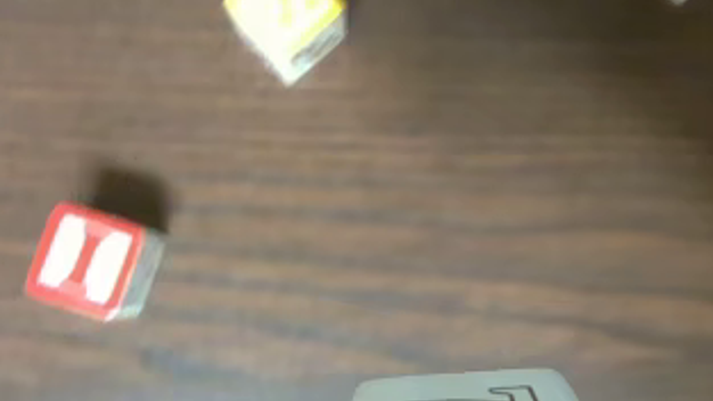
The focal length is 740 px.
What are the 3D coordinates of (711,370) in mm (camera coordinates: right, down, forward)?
(143, 68, 277)

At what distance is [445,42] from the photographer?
0.294m

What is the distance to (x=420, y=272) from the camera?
28.3cm

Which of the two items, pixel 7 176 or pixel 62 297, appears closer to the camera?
pixel 62 297

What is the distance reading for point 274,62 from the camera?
0.276 metres

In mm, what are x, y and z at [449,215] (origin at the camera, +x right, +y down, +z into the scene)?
(37, 6, 286)

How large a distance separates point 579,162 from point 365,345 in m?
0.110

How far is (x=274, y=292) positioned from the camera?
28.3 cm

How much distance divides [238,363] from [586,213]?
14.6cm

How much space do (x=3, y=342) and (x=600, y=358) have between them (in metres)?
0.223

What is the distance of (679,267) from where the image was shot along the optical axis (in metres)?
0.282

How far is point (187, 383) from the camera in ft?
0.917

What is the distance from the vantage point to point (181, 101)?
0.958ft

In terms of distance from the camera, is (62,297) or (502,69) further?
(502,69)

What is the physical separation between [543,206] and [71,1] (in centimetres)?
19.3

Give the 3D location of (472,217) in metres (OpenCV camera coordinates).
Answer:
(0.046, 0.007, 0.285)

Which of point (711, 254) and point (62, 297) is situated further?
point (711, 254)

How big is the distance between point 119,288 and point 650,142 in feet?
0.673

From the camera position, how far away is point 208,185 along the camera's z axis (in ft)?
0.945

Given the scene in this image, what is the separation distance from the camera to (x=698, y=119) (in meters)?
0.289

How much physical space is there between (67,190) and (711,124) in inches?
9.89
